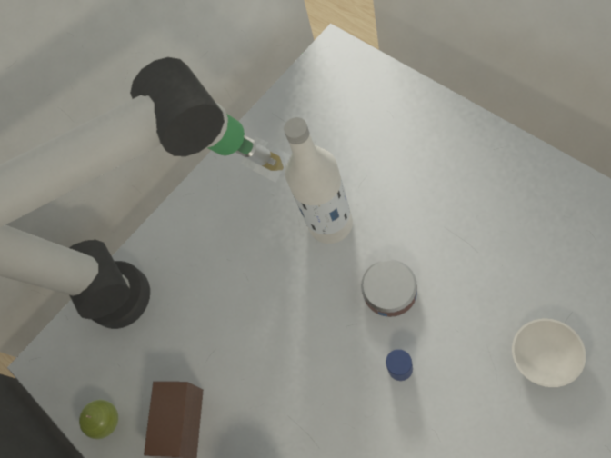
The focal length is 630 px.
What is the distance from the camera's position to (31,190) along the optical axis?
0.732 meters

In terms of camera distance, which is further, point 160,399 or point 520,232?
point 520,232

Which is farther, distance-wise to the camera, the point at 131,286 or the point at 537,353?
the point at 131,286

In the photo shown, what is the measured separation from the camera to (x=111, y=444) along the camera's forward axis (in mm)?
988

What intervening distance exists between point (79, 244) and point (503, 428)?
2.246 ft

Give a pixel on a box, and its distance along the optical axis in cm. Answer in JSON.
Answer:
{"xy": [174, 420], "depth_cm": 91.0}

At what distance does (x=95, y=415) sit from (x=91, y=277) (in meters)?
0.211

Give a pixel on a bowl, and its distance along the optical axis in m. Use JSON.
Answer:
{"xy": [548, 353], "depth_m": 0.922}

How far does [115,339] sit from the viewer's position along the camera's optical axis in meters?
1.057

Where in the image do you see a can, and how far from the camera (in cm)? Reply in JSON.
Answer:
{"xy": [389, 288], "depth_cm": 96.9}

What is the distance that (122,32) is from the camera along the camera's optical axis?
0.954 m

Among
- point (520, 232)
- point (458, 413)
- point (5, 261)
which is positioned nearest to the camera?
point (5, 261)

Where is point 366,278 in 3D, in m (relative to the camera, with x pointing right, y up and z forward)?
(0.095, -0.077, 0.982)

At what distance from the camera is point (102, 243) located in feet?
3.311

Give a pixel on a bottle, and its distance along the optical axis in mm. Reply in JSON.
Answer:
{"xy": [316, 185], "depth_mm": 876}

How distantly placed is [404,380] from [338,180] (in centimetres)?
31.2

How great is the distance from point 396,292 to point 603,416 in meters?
0.325

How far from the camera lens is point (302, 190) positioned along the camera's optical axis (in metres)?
0.884

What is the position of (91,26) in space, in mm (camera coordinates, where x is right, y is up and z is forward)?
(-309, 292, 905)

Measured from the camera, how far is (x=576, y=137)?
1.226 meters

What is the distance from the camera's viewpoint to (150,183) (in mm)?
1214
